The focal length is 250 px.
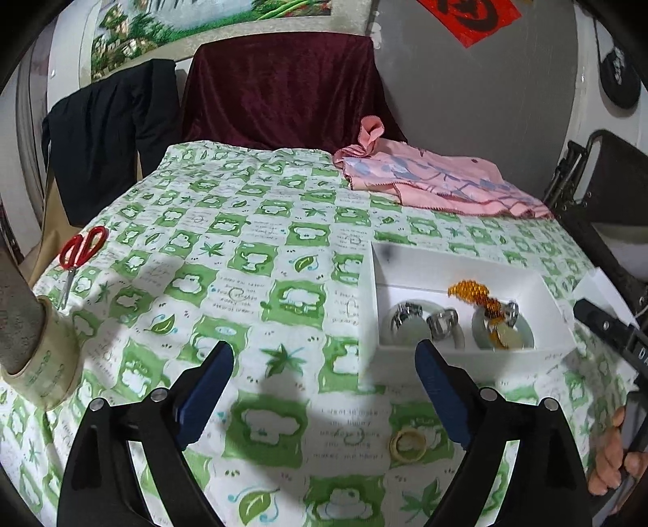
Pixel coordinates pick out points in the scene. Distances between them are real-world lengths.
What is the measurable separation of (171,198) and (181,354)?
277 mm

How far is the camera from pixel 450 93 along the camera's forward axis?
519 mm

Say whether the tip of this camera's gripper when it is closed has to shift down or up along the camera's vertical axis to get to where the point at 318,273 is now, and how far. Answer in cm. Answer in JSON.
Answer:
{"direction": "up", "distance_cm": 3.7}

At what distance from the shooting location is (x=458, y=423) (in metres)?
0.064

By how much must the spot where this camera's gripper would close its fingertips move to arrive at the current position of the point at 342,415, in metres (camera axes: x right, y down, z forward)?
(0.011, 0.048, 0.001)

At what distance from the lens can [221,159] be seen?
0.433 meters

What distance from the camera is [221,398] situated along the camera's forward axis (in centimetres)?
12.9

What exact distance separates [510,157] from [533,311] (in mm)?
735

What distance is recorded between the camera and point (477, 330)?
0.585 feet

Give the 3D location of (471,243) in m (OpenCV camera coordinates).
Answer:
(0.193, -0.043, 0.288)

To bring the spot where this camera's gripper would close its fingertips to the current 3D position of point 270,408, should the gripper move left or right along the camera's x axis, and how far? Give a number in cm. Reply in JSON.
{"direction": "left", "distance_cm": 3.2}

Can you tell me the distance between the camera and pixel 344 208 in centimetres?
31.2

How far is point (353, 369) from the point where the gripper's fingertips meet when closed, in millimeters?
42

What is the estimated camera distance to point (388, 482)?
3.97 inches

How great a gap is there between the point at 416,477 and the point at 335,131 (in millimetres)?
552

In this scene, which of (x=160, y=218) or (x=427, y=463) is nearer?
(x=427, y=463)

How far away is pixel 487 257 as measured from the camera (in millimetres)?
270

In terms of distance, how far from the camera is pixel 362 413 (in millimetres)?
133

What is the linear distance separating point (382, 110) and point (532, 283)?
0.594 m

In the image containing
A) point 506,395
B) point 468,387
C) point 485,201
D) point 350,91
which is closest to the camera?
point 468,387

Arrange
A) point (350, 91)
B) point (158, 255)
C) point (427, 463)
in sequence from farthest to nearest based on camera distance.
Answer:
point (350, 91) > point (158, 255) > point (427, 463)

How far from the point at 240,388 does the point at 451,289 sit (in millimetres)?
190

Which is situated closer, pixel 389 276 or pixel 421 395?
pixel 421 395

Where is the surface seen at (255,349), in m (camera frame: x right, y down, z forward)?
(-0.047, 0.049, 0.158)

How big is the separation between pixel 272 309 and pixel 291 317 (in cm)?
1.6

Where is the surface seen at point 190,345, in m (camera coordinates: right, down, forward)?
(-0.094, 0.049, 0.151)

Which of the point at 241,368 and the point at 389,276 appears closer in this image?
the point at 241,368
